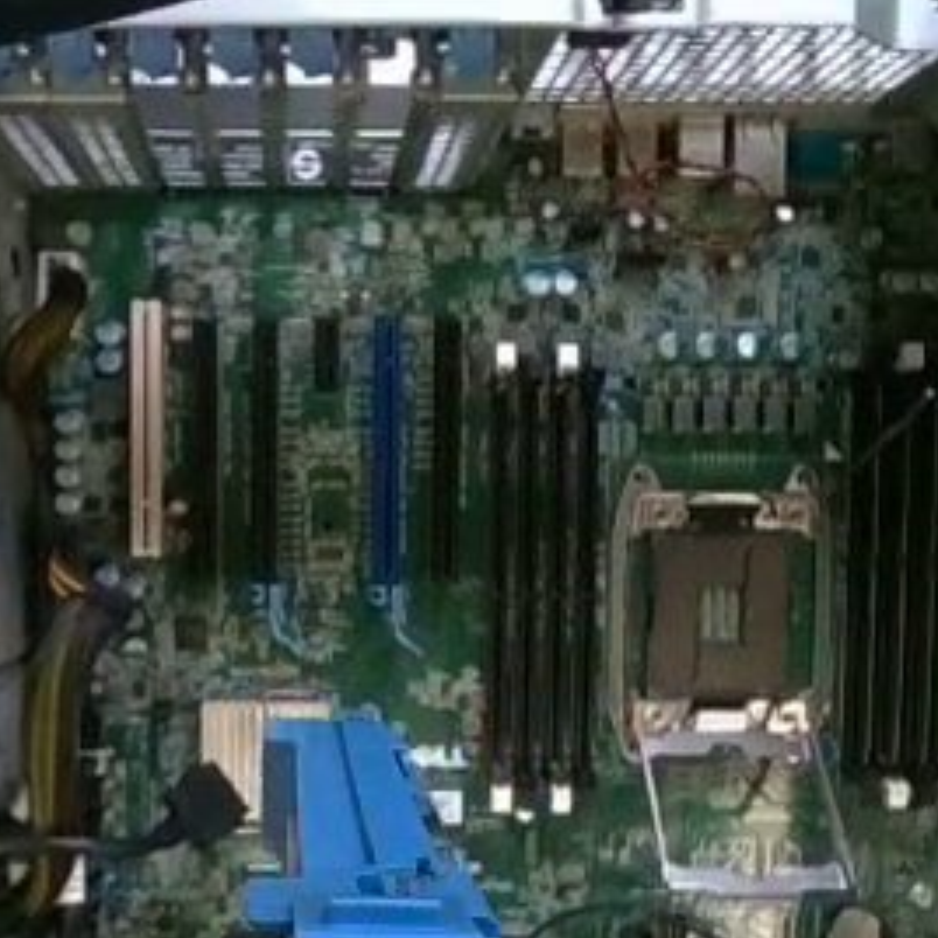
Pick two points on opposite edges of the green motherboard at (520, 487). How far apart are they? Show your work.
Physical size ≈ 26.5 cm
Edges: (507, 167), (538, 926)
Size in the image = √((538 − 507)² + (926 − 167)²) = 760 px
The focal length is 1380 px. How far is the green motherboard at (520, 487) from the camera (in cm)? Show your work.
Depth = focal length × physical size / size in the image = 1380 × 26.5 / 760 = 48.1 cm
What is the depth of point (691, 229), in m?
0.47
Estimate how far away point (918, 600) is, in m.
0.48
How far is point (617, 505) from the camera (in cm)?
47.7
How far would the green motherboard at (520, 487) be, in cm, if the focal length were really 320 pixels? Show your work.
Depth = focal length × physical size / size in the image = 320 × 26.5 / 760 = 11.2 cm
